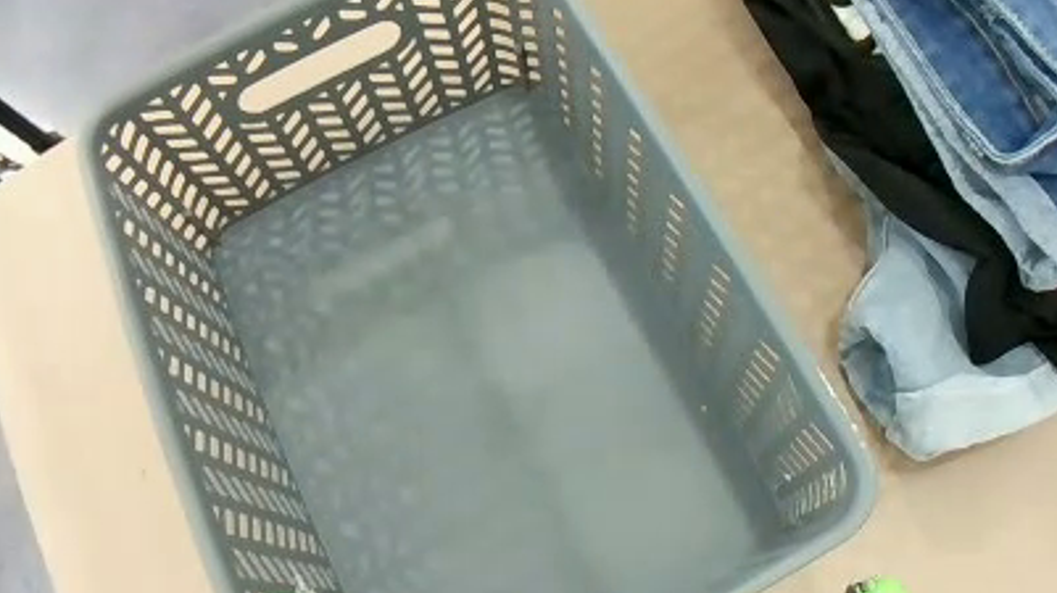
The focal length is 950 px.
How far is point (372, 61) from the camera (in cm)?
45.0
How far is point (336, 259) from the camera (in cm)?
48.6
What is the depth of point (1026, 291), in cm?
39.6
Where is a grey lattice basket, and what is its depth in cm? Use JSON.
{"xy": [486, 394], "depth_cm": 45.5}
